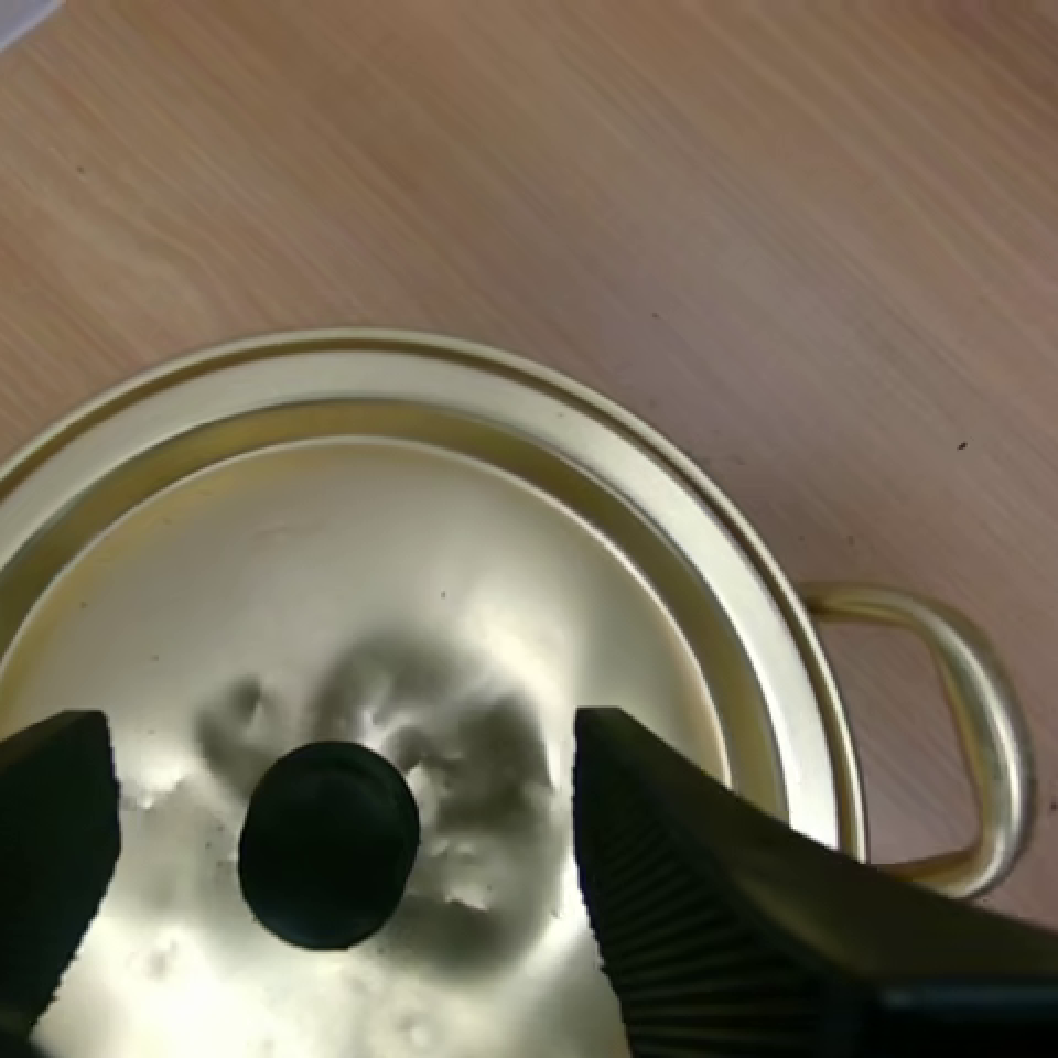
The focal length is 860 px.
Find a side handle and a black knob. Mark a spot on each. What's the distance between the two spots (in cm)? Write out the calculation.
Side handle: pixel (992, 728), depth ≈ 13.1 cm
Black knob: pixel (329, 843), depth ≈ 12.1 cm
Difference in the image plane ≈ 10.2 cm
Depth difference = 13.1 - 12.1 = 1.0 cm
Straight-line distance = √(difference in the image plane² + depth difference²) = √(10.2² + 1.0²) = 10.2 cm
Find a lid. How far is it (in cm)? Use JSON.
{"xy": [353, 576], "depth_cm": 15.1}
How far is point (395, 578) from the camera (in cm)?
15.1
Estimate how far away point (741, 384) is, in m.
0.23
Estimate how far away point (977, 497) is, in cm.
23.0
